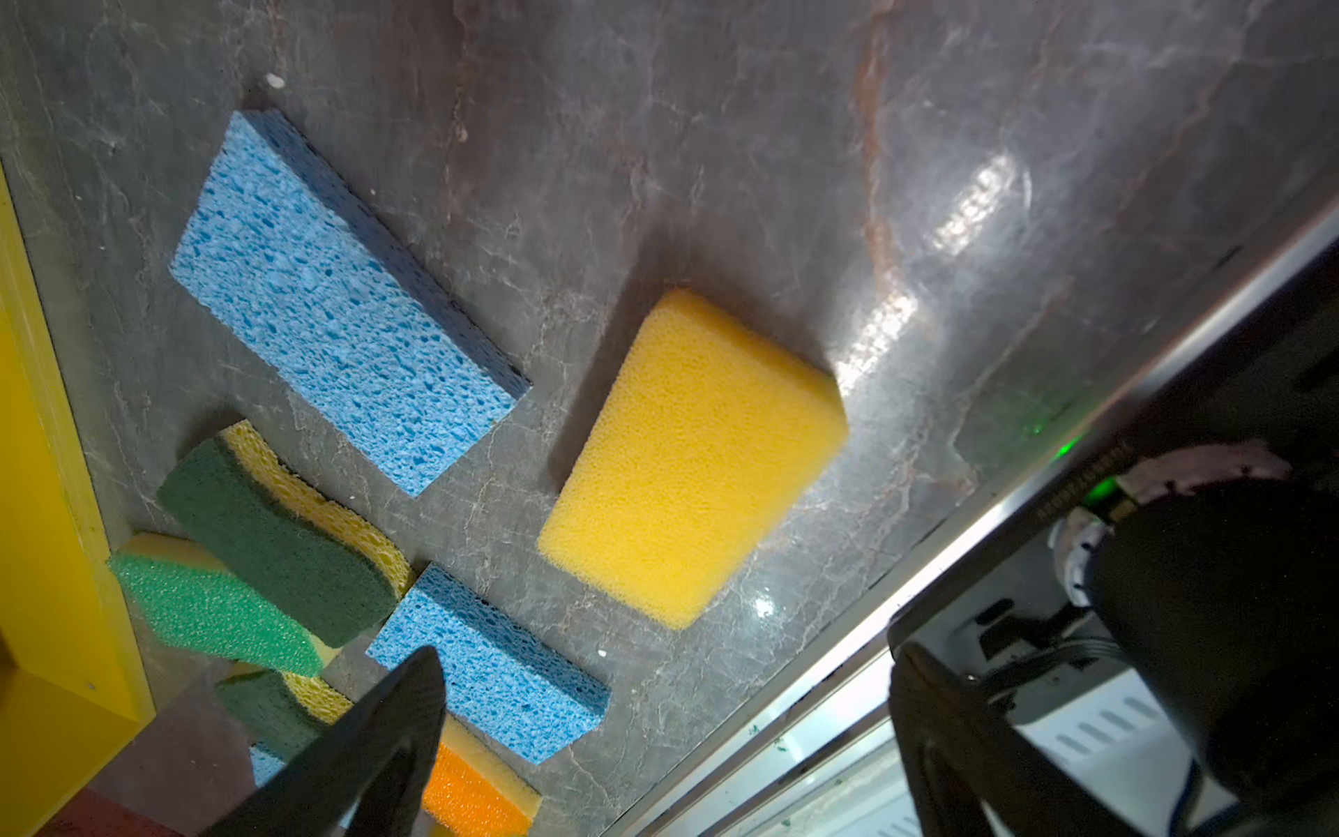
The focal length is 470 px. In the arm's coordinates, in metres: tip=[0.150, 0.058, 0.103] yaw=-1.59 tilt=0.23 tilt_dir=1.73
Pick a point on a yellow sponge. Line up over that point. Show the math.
Yellow sponge: at (718, 431)
Where the gripper would land: (704, 465)
Error right in the picture ≈ 0.004 m
Error up in the picture ≈ 0.012 m
Picture right, in the arm's axes = (cos(yaw), sin(yaw)) = (cos(-1.59), sin(-1.59)) = (-0.019, -1.000)
Picture up, in the arm's axes = (-sin(yaw), cos(yaw)) = (1.000, -0.019)
Move = error right * picture right + error up * picture up = 0.004 * (-0.019, -1.000) + 0.012 * (1.000, -0.019) = (0.012, -0.004) m
New position = tip + move = (0.150, 0.058) + (0.012, -0.004) = (0.162, 0.054) m
Distance to move = sqrt(0.012^2 + (-0.004)^2) = 0.013 m
Lined up before moving (within 0.02 m)? 0.013 < 0.02, so yes
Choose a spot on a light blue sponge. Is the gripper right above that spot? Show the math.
Light blue sponge: at (290, 259)
Where the gripper would land: (704, 465)
Error right in the picture ≈ -0.152 m
Error up in the picture ≈ 0.051 m
Picture right, in the arm's axes = (cos(yaw), sin(yaw)) = (cos(-1.59), sin(-1.59)) = (-0.019, -1.000)
Picture up, in the arm's axes = (-sin(yaw), cos(yaw)) = (1.000, -0.019)
Move = error right * picture right + error up * picture up = -0.152 * (-0.019, -1.000) + 0.051 * (1.000, -0.019) = (0.054, 0.151) m
New position = tip + move = (0.150, 0.058) + (0.054, 0.151) = (0.204, 0.209) m
Distance to move = sqrt(0.054^2 + 0.151^2) = 0.160 m
Lined up (within 0.02 m)? 0.160 >= 0.02, so no
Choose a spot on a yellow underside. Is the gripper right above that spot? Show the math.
Yellow underside: at (337, 521)
Where the gripper would land: (704, 465)
Error right in the picture ≈ -0.179 m
Error up in the picture ≈ -0.068 m
Picture right, in the arm's axes = (cos(yaw), sin(yaw)) = (cos(-1.59), sin(-1.59)) = (-0.019, -1.000)
Picture up, in the arm's axes = (-sin(yaw), cos(yaw)) = (1.000, -0.019)
Move = error right * picture right + error up * picture up = -0.179 * (-0.019, -1.000) + (-0.068) * (1.000, -0.019) = (-0.065, 0.180) m
New position = tip + move = (0.150, 0.058) + (-0.065, 0.180) = (0.085, 0.238) m
Distance to move = sqrt((-0.065)^2 + 0.180^2) = 0.191 m
Lined up (within 0.02 m)? 0.191 >= 0.02, so no
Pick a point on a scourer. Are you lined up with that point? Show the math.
Scourer: at (206, 614)
Where the gripper would land: (704, 465)
Error right in the picture ≈ -0.284 m
Error up in the picture ≈ -0.142 m
Picture right, in the arm's axes = (cos(yaw), sin(yaw)) = (cos(-1.59), sin(-1.59)) = (-0.019, -1.000)
Picture up, in the arm's axes = (-sin(yaw), cos(yaw)) = (1.000, -0.019)
Move = error right * picture right + error up * picture up = -0.284 * (-0.019, -1.000) + (-0.142) * (1.000, -0.019) = (-0.137, 0.287) m
New position = tip + move = (0.150, 0.058) + (-0.137, 0.287) = (0.013, 0.345) m
Distance to move = sqrt((-0.137)^2 + 0.287^2) = 0.318 m
Lined up (within 0.02 m)? 0.318 >= 0.02, so no
